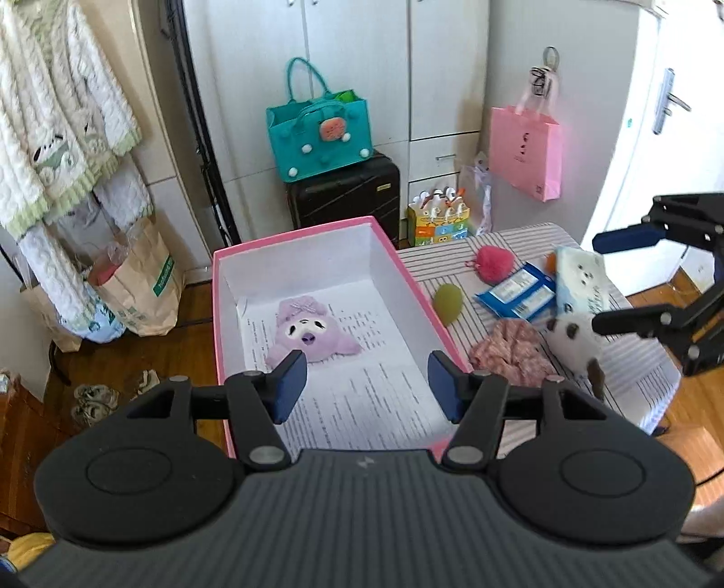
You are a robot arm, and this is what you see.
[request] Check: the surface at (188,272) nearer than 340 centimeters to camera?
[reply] Yes
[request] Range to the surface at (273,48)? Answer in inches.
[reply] 32.4 inches
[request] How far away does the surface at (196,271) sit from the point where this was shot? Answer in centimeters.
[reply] 136.8 centimeters
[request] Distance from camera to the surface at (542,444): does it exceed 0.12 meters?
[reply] No
